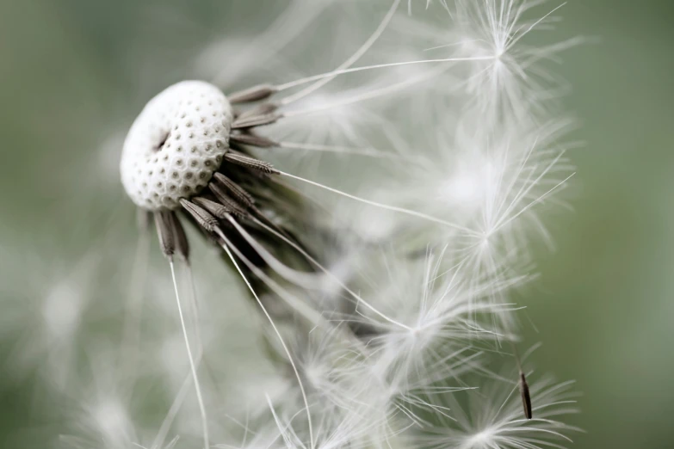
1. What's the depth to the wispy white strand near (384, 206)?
Depth: 55 millimetres.
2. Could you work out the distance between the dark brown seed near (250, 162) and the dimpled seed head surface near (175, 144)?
It comes to 4 millimetres.
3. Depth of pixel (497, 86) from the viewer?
Approximately 59 millimetres.
